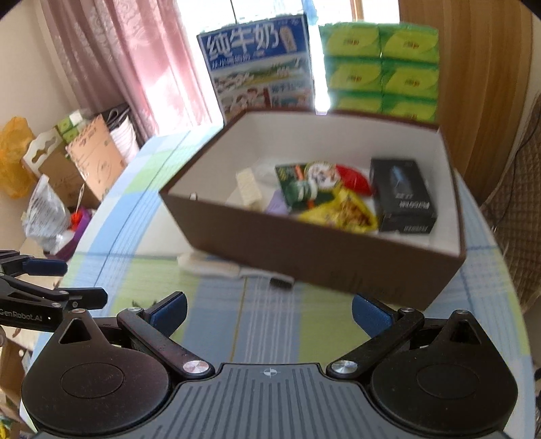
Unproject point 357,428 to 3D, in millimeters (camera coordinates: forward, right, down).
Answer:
(36, 17, 38)

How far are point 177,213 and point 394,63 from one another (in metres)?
0.52

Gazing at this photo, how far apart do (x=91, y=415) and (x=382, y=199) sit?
1.159 feet

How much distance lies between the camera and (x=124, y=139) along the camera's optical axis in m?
1.31

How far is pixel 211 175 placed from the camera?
0.39 metres

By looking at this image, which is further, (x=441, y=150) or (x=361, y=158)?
(x=361, y=158)

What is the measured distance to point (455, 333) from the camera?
0.07m

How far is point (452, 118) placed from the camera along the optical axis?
552 millimetres

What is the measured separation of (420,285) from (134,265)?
1.385ft

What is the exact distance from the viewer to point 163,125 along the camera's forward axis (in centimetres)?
150.9

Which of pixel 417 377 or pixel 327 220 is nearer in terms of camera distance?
pixel 417 377

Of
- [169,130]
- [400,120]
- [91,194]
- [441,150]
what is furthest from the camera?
[169,130]

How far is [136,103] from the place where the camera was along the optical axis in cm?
131.8

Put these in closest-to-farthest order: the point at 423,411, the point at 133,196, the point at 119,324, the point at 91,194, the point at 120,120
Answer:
the point at 423,411 < the point at 119,324 < the point at 133,196 < the point at 91,194 < the point at 120,120

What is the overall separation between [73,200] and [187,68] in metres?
0.99

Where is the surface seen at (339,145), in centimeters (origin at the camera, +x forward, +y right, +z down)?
(41.1, 12.2, -15.3)

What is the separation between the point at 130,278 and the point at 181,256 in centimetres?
10.8

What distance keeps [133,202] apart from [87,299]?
15.84 inches

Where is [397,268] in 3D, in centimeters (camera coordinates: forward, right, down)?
(21.3, 11.8, 3.2)

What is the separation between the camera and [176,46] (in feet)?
3.61

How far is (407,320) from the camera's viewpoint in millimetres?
77

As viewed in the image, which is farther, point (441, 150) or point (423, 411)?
point (441, 150)

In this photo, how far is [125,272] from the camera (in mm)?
384
